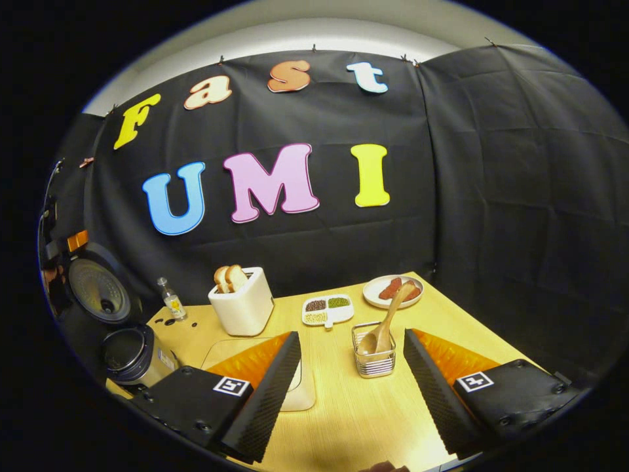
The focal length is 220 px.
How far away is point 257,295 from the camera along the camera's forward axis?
22.87 inches

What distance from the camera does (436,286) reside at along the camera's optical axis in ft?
3.17

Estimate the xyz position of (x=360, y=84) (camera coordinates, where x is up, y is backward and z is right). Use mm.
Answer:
(890, -798, 186)

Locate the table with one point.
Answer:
[348, 420]

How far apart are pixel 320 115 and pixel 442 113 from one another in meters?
0.66

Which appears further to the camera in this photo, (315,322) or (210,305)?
(210,305)

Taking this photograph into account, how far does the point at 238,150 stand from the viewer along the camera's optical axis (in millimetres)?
738

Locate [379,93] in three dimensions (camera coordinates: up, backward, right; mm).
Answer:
(837, -802, 289)

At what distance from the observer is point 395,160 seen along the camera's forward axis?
85.7 cm

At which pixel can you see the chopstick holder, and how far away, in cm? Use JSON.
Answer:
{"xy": [374, 357], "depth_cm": 29.7}

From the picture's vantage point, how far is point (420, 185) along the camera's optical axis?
0.89 meters

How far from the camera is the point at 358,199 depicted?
33.46 inches

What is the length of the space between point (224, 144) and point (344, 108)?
1.814ft

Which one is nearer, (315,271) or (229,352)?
(229,352)

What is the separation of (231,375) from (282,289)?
792 millimetres

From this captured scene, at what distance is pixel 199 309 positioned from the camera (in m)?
0.72

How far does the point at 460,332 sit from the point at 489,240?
0.58 meters

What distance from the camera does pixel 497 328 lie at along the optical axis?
23.79 inches
